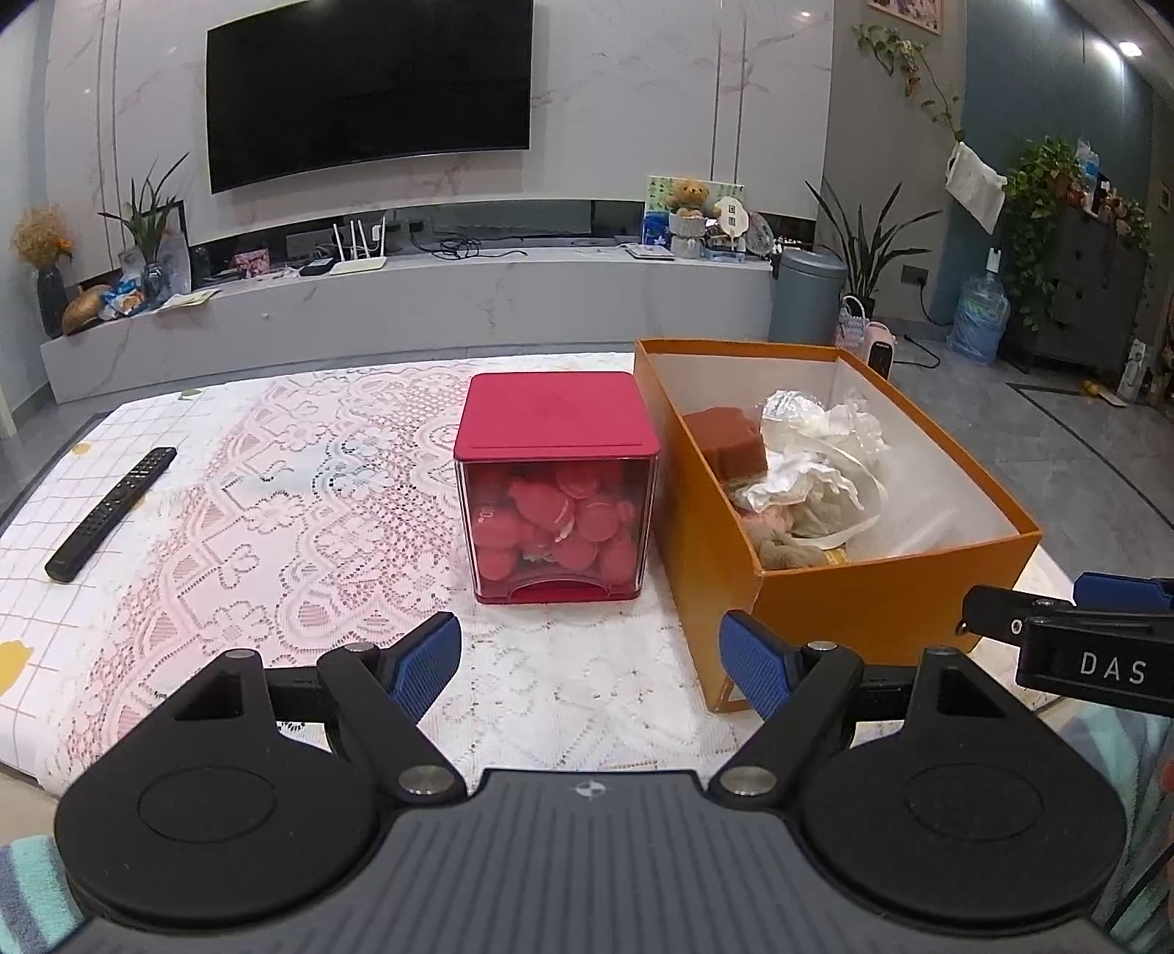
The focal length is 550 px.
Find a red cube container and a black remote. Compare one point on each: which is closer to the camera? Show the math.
Red cube container: at (556, 452), depth: about 29.5 cm
Black remote: at (140, 478), depth: about 43.6 cm
Compare the depths: 29.5 < 43.6
Closer: red cube container
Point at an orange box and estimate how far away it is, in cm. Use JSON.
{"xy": [952, 531], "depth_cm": 32.4}
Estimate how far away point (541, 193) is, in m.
1.739
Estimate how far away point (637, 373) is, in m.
0.449
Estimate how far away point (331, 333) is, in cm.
168.1
